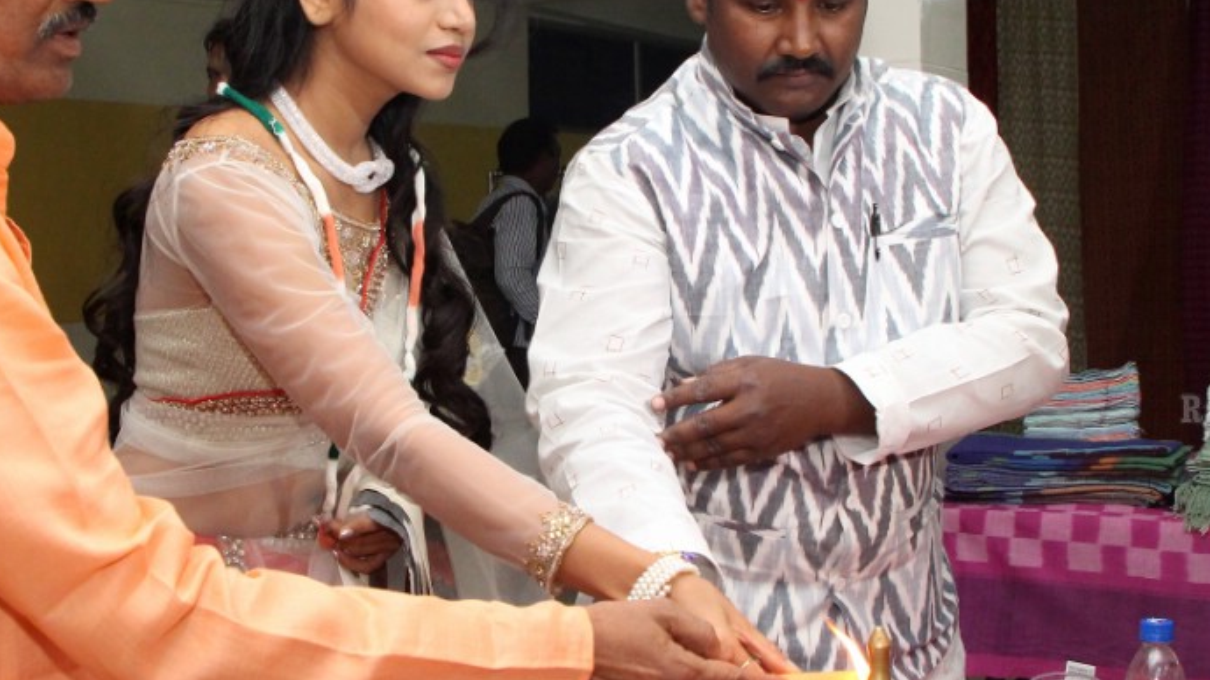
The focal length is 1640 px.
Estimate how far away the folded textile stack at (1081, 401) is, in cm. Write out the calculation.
Edges: (1022, 419), (1139, 418)
Actual size ≈ 28.2 cm
Apparent size = √((1139 − 1022)² + (419 − 418)²) = 117 px
Distance = focal length × actual size ÷ apparent size = 1640 × 28.2 ÷ 117 = 395.3 cm
